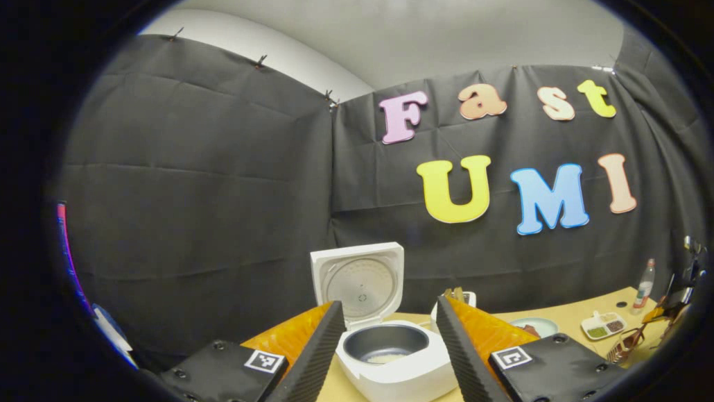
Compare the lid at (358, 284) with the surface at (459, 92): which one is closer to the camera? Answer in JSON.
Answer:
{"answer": "lid at (358, 284)"}
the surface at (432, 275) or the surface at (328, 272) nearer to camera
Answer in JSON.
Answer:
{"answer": "surface at (328, 272)"}
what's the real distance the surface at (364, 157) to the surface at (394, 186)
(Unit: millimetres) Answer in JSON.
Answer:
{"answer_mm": 298}
